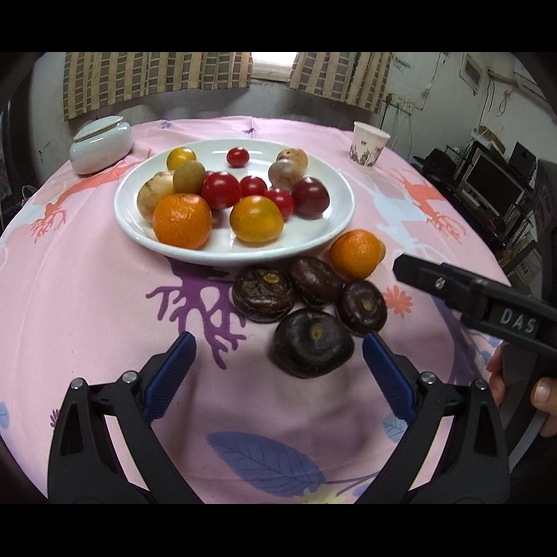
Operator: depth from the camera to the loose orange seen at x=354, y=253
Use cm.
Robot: 15.3 cm
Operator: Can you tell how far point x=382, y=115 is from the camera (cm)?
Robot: 82.8 cm
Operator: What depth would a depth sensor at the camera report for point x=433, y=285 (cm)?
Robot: 9.5 cm
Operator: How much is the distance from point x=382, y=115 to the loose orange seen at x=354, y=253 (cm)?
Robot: 119.7 cm
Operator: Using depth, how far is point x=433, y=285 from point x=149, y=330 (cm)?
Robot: 17.8 cm
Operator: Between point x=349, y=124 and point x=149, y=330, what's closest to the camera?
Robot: point x=149, y=330
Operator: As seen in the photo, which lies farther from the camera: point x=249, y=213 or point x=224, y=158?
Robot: point x=224, y=158
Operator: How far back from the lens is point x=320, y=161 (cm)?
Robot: 26.1 cm
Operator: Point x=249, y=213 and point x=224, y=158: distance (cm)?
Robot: 18.0 cm
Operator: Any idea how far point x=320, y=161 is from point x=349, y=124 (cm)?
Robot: 94.4 cm
